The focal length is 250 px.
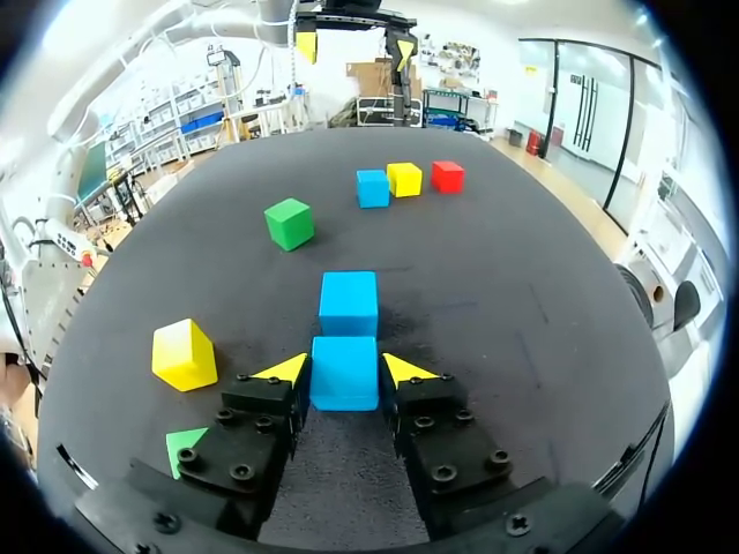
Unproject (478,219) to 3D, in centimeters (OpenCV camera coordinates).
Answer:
(13.1, -5.1, 22.8)

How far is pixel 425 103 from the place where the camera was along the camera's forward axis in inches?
123.46

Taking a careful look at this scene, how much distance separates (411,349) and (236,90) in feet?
15.380

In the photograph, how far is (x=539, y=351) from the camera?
0.121 meters

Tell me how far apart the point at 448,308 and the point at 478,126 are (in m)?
4.544

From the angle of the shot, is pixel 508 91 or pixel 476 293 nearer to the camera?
pixel 476 293

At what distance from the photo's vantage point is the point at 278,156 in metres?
0.391

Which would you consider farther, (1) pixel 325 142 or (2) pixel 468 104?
(2) pixel 468 104

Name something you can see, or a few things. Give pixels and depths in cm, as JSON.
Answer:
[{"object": "blue cube", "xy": [345, 374], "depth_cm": 9.4}]

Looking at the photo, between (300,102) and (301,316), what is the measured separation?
12.052 ft

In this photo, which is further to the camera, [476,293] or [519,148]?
[519,148]

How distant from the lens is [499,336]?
13.5cm

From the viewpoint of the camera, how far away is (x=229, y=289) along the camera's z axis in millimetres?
174

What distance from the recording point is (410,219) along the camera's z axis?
0.229 metres

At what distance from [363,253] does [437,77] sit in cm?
459.2

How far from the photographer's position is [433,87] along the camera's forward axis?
3192 millimetres

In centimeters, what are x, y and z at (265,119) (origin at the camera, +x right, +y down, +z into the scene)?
(-103.0, -174.0, 232.8)

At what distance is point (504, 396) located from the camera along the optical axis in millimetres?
106
